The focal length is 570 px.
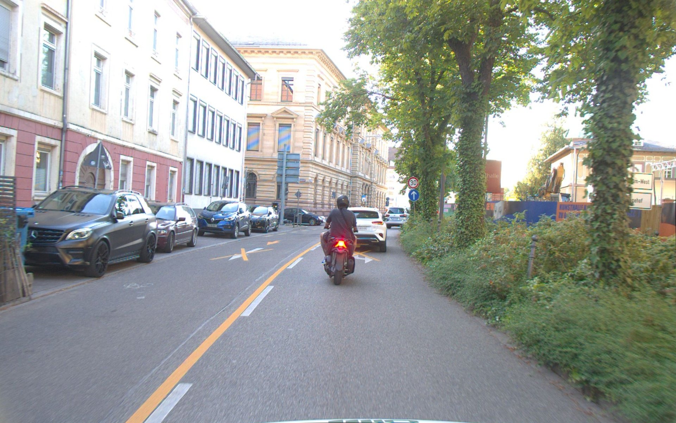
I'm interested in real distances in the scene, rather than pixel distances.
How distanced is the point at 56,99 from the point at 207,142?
57.6ft

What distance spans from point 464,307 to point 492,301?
52 centimetres

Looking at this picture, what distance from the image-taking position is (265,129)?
2281 inches

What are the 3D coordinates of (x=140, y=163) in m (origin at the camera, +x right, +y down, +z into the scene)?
(-9.11, -1.91, 25.49)

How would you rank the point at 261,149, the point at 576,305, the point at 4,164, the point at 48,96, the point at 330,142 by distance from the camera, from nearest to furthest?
the point at 576,305 → the point at 4,164 → the point at 48,96 → the point at 261,149 → the point at 330,142

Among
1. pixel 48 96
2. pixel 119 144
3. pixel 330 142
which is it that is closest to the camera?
pixel 48 96

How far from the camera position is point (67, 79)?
18914mm

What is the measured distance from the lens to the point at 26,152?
16934mm

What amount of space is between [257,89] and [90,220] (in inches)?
1926

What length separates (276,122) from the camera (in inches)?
2273

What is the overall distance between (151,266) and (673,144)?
249ft

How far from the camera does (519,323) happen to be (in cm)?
614

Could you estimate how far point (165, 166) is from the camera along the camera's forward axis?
95.5 ft

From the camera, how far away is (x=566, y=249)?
29.4ft

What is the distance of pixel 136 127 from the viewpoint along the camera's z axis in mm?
24957

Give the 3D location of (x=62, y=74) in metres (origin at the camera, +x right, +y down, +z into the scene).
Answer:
(-9.32, -4.21, 18.82)

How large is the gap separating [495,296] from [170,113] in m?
24.9

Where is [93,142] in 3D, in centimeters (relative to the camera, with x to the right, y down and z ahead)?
(-912, -229, 2073)

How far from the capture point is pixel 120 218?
1230 centimetres

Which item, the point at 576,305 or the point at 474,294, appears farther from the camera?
the point at 474,294

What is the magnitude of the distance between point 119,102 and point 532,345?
21.1 meters

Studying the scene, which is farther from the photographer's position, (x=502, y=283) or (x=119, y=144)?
(x=119, y=144)

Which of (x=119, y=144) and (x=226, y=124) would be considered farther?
(x=226, y=124)
